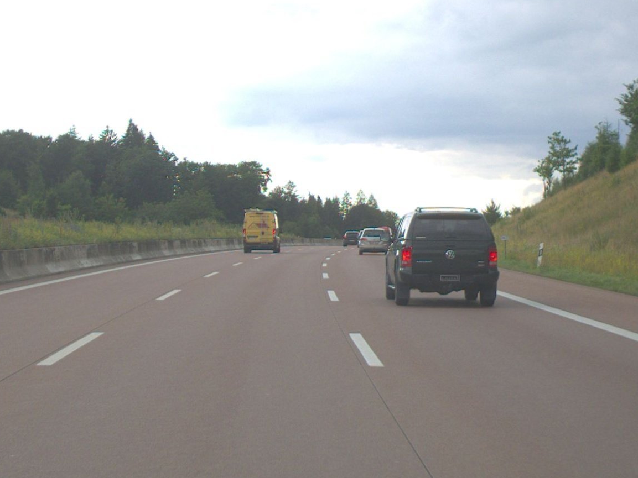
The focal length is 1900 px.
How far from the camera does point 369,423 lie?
14284 mm

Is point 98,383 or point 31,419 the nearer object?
point 31,419

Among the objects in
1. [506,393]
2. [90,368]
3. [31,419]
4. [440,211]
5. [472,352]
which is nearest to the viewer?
[31,419]

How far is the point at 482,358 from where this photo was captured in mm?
21214

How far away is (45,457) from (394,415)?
370 centimetres

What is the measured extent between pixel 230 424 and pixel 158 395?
2.35m

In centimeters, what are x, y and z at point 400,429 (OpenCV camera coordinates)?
(60, 140, 1404)

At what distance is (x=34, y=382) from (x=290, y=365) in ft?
10.6

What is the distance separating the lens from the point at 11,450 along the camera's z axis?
12.4 metres

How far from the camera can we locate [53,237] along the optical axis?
54.8m

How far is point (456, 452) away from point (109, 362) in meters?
8.14

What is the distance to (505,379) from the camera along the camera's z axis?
18416 mm

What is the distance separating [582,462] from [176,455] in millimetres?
2602

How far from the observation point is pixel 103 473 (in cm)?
1128

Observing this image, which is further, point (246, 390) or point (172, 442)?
point (246, 390)

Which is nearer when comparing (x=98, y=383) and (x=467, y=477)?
(x=467, y=477)

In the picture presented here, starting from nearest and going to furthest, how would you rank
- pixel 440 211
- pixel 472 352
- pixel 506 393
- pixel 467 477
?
pixel 467 477
pixel 506 393
pixel 472 352
pixel 440 211

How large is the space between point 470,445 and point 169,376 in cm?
603

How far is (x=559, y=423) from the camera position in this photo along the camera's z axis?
14464 millimetres

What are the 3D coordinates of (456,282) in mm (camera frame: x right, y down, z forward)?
(2436, 762, 33591)

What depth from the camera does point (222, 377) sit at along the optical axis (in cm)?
1840

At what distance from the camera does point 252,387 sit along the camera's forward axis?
17.2 m

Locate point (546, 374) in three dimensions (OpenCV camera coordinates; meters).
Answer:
(2.30, 1.36, 19.22)
